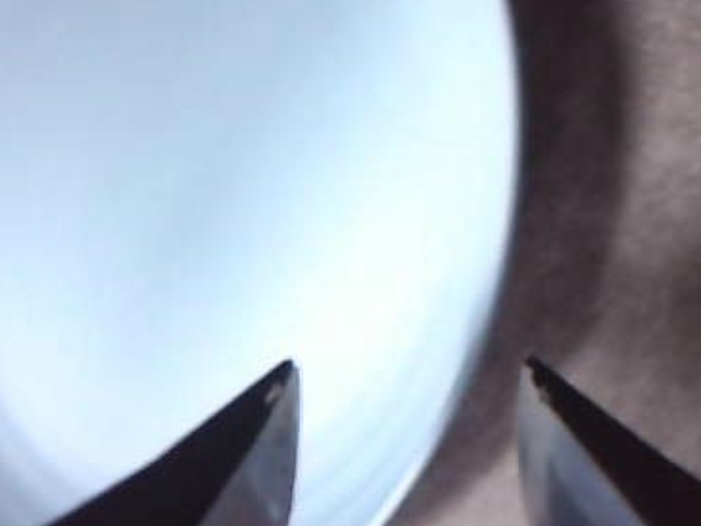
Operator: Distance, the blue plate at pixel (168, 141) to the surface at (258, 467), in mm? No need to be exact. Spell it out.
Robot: one hundred twenty-one millimetres
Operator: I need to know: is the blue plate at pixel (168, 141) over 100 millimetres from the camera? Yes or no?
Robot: yes
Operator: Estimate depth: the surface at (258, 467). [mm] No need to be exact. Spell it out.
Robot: one hundred four millimetres
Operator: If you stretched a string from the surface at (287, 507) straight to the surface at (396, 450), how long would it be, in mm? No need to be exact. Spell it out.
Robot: forty-four millimetres
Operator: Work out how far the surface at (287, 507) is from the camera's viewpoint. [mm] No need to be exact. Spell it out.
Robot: one hundred twenty-one millimetres
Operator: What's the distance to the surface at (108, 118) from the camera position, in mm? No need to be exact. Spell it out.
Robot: two hundred nineteen millimetres
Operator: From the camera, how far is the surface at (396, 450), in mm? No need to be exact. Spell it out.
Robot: one hundred sixty-one millimetres
